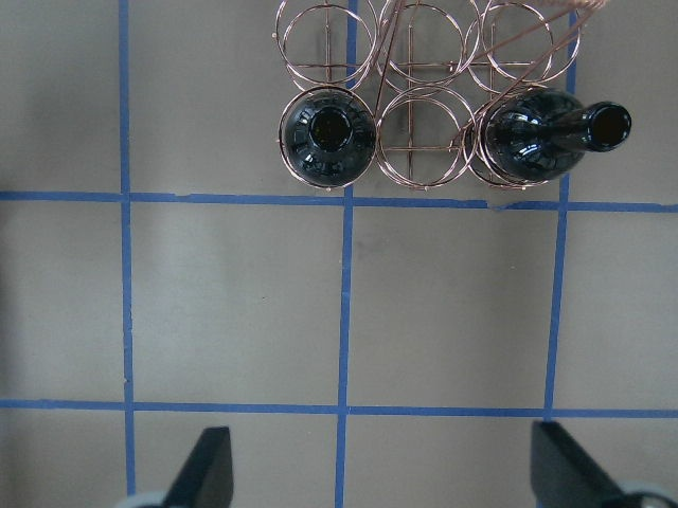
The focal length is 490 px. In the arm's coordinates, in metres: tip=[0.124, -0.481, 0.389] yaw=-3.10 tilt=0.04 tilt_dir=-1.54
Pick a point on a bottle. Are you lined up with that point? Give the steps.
Bottle: pixel (537, 132)
Spot straight below the gripper: (353, 288)
Error right in the image ~ 0.131 m
Error up in the image ~ 0.134 m
Image right, in the arm's axes = (cos(yaw), sin(yaw)) = (cos(-3.10), sin(-3.10)) = (-0.999, -0.042)
Image up, in the arm's axes = (-sin(yaw), cos(yaw)) = (0.042, -0.999)
Move = error right * image right + error up * image up = 0.131 * (-0.999, -0.042) + 0.134 * (0.042, -0.999) = (-0.125, -0.139) m
New position = tip + move = (0.124, -0.481) + (-0.125, -0.139) = (-0.001, -0.620) m
Length of the move = sqrt((-0.125)**2 + (-0.139)**2) = 0.187 m
Lined up (within 0.02 m)? 0.187 >= 0.02, so no
